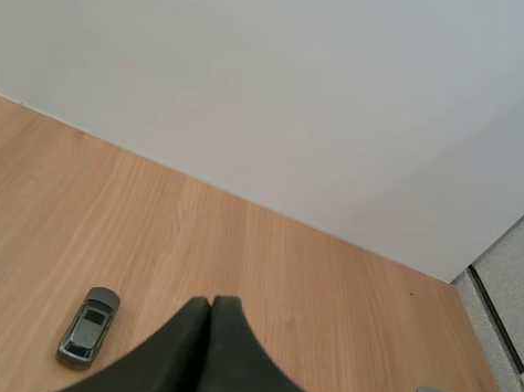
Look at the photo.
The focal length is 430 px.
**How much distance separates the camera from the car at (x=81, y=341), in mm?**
293 millimetres

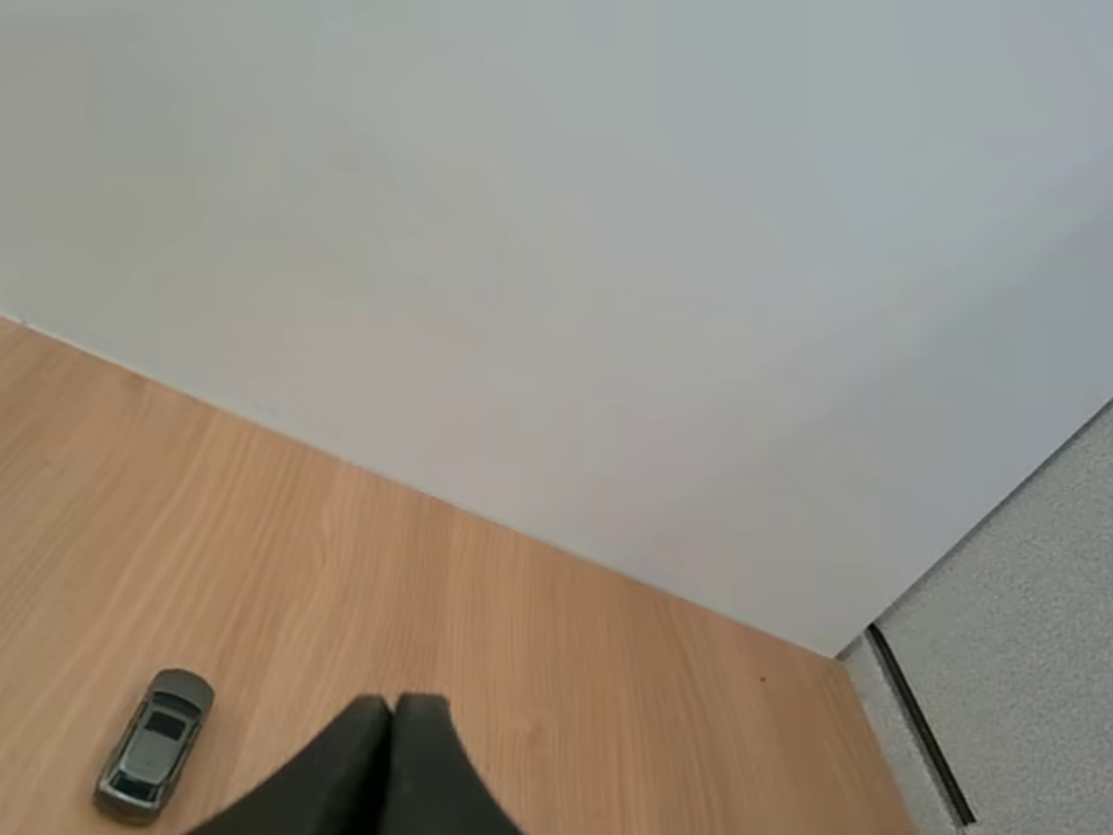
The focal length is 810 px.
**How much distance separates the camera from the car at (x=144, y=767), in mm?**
295 millimetres

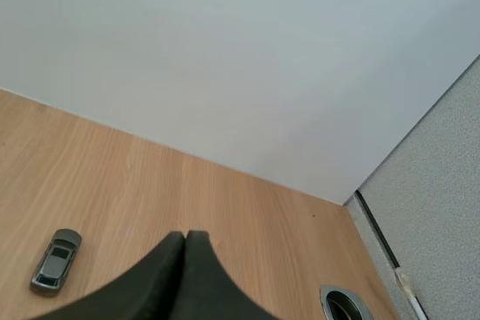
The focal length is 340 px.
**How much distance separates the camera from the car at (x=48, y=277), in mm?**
283 millimetres

